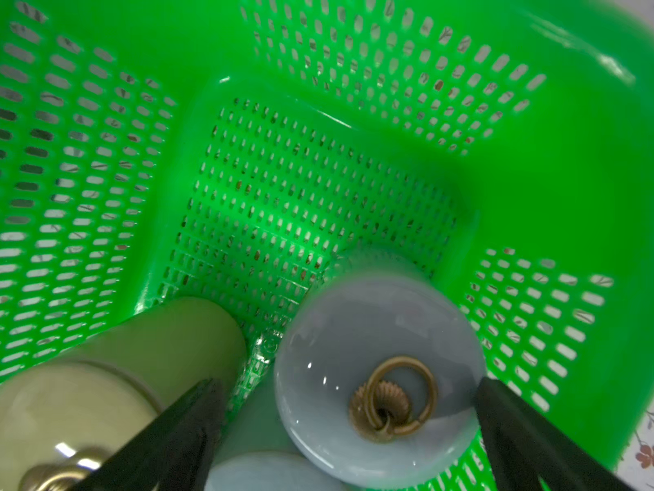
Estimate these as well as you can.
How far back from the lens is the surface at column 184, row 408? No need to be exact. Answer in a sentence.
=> The z-distance from the camera to the surface at column 184, row 408 is 8 cm.
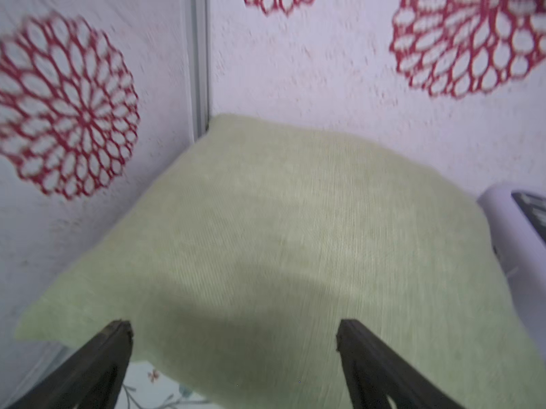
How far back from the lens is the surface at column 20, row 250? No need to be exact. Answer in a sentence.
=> The z-distance from the camera to the surface at column 20, row 250 is 18 cm.
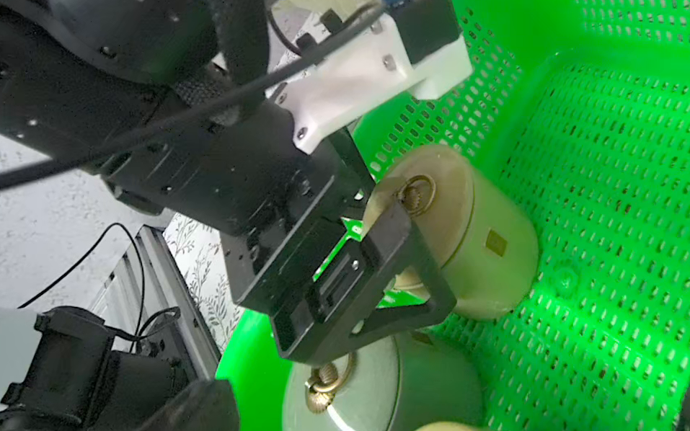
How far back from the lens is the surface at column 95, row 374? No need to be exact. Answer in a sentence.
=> The z-distance from the camera to the surface at column 95, row 374 is 48 cm.
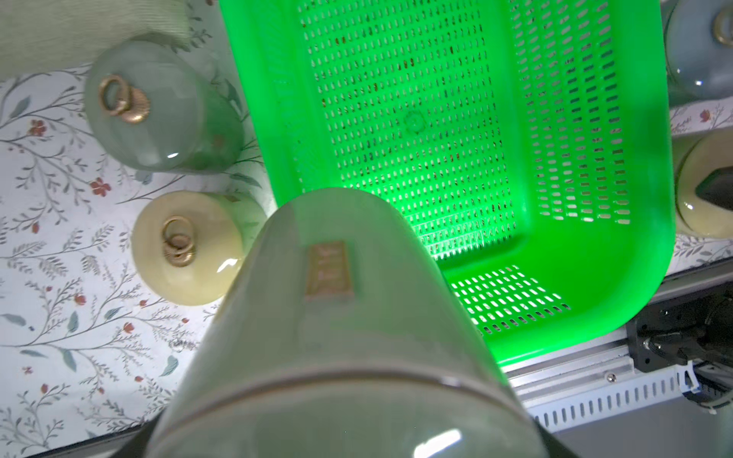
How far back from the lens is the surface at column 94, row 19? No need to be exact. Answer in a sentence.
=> The z-distance from the camera to the surface at column 94, row 19 is 17 cm.
